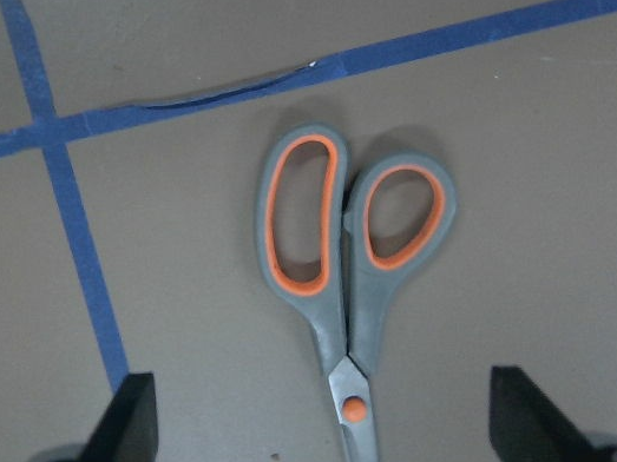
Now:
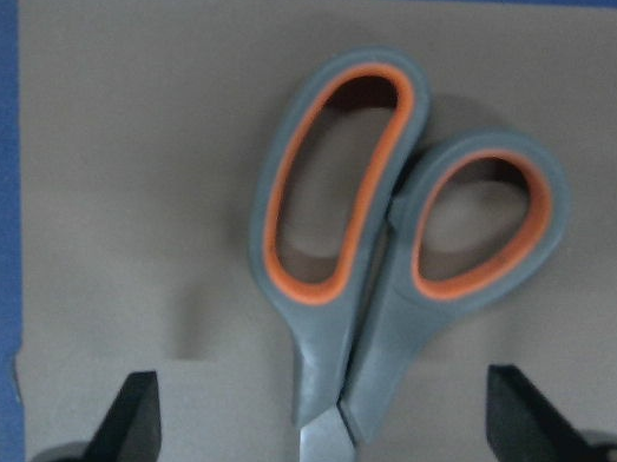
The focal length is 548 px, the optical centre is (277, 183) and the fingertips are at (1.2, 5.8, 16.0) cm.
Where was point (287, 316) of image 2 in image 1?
[298, 307]
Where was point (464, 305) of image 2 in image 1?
[408, 268]
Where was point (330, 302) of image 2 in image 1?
[323, 290]
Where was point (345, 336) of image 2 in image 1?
[338, 308]
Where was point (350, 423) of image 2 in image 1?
[359, 364]
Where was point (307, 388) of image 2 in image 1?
[324, 349]
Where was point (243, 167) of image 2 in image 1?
[243, 219]
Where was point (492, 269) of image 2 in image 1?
[419, 240]
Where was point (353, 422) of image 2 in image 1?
[360, 363]
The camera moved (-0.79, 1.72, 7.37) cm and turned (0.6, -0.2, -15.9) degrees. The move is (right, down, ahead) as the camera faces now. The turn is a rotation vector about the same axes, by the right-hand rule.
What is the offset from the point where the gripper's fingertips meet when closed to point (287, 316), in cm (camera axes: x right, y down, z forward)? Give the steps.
Match in image 1: (298, 307)
Lens distortion: small, but the parallax is too slight for a reliable depth
Depth by eye ≈ 14.4 cm
Right of the camera = (x − centre x) × depth / focal length = (287 − 277) × 14.4 / 548 = 0.3 cm
Down from the camera = (y − centre y) × depth / focal length = (316 − 183) × 14.4 / 548 = 3.5 cm
From the fingertips = (right, down, depth) − fingertips = (0.3, 3.5, 14.4) − (1.2, 5.8, 16.0) = (-0.9, -2.3, -1.6) cm
If I closed now, would that point be between the fingertips? no
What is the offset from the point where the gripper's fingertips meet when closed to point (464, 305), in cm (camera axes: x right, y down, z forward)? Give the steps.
Match in image 1: (408, 268)
Lens distortion: small
With the camera's turn undone = (408, 268) rotated by (-0.6, 0.2, 15.9) degrees = (381, 307)
Disparity in x = 381 − 464 = -83 px
Pixels from centre = 381 − 277 = 104 px
Depth = (focal length × move right − pixels from centre × move ahead) / disparity = (548 × (-0.79) − 104 × 7.37) / (-83) = (-432.92 − 766.48) / (-83) = -1199.4 / (-83) = 14.5 cm
Right of the camera = (x − centre x) × depth / focal length = (464 − 277) × 14.5 / 548 = 4.9 cm
Down from the camera = (y − centre y) × depth / focal length = (305 − 183) × 14.5 / 548 = 3.2 cm
From the fingertips = (right, down, depth) − fingertips = (4.9, 3.2, 14.5) − (1.2, 5.8, 16.0) = (3.7, -2.6, -1.5) cm
If I closed now, would that point be between the fingertips? no
